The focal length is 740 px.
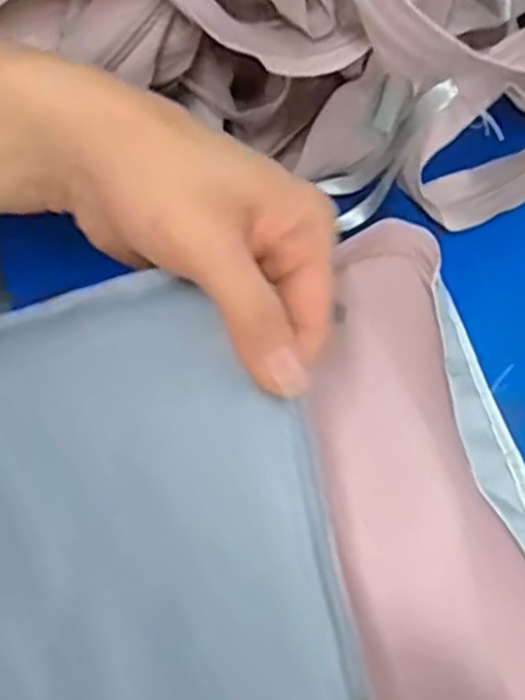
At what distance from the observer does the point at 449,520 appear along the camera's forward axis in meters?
0.40

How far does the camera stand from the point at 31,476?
0.28m

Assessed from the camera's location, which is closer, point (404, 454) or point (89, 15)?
point (89, 15)

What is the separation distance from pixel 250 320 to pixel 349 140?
0.19m

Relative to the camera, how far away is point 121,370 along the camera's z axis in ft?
0.92

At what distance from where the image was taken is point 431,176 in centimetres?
43.7

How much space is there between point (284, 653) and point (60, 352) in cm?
14.1

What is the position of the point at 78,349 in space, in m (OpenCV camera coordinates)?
(-0.070, 0.001, 0.284)

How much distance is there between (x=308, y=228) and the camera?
0.28 meters

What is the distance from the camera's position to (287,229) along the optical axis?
0.28 metres

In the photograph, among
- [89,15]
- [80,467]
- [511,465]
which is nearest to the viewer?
[80,467]

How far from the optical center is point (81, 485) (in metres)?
0.28

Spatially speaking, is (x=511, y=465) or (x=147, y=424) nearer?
(x=147, y=424)

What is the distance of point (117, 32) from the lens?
0.33 metres

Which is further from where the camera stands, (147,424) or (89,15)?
(89,15)

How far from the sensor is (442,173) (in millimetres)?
440

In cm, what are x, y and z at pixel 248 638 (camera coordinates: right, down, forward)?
(-0.5, 10.7, 26.5)

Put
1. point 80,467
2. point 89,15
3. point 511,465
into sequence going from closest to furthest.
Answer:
1. point 80,467
2. point 89,15
3. point 511,465

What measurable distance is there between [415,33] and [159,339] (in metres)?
0.14

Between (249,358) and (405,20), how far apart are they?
0.436ft

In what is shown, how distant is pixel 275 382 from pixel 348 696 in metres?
0.11

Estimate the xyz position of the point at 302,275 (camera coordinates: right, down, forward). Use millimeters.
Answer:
(15, -27, 280)

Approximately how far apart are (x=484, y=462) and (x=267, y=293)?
175 millimetres
